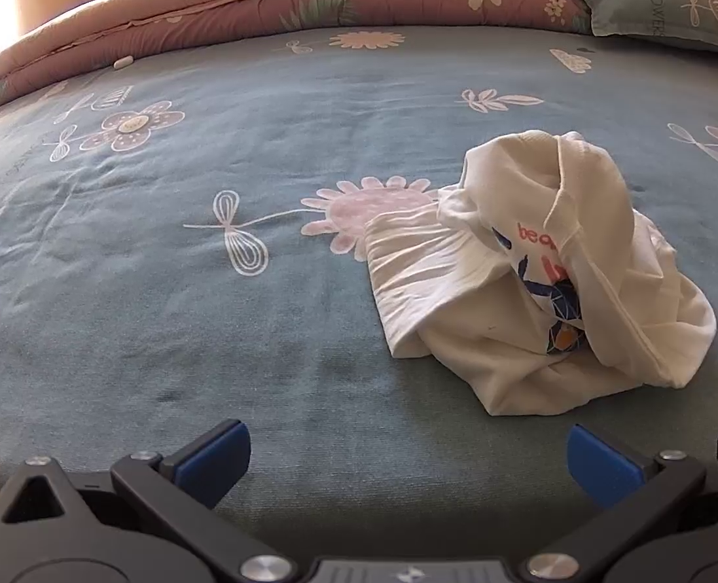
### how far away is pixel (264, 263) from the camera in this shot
It's 0.410 m away.

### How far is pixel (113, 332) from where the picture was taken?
0.367 m, roughly.

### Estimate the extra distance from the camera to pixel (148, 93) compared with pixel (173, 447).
Around 0.492 m deeper.

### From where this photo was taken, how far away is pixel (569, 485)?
Around 0.249 m.

